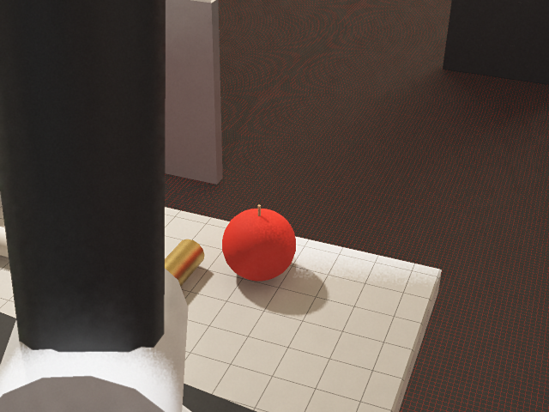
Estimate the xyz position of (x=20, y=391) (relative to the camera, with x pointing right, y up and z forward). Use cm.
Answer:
(-11.8, -8.6, 35.4)

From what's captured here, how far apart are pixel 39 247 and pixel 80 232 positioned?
0.022 m

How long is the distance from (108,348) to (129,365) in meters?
0.013

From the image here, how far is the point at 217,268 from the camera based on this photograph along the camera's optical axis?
2.261 ft

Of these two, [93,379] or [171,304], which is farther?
[171,304]

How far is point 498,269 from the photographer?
2.024 m

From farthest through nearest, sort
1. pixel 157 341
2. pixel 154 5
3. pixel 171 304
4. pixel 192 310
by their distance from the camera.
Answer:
pixel 192 310
pixel 171 304
pixel 157 341
pixel 154 5

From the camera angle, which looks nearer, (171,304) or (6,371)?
(6,371)

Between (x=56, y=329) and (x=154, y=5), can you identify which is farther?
(x=56, y=329)

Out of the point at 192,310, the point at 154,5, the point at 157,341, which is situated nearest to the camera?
the point at 154,5

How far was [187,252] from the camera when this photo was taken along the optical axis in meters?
0.666

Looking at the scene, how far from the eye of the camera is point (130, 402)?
1.187 feet

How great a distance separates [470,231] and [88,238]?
1.961m

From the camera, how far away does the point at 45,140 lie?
0.306 meters

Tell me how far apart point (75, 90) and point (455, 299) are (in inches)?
68.07

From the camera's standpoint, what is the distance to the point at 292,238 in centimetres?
65.7

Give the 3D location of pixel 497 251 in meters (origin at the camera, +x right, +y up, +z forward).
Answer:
(0.615, -0.124, 2.099)

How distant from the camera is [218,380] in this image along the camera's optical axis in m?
0.569

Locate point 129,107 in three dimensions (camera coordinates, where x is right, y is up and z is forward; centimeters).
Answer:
(-5.9, 4.0, 31.0)

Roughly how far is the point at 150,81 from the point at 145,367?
0.474 feet

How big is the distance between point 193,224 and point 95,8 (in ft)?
1.569

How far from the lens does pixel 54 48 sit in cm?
28.6

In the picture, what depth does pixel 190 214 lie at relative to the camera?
0.767 metres
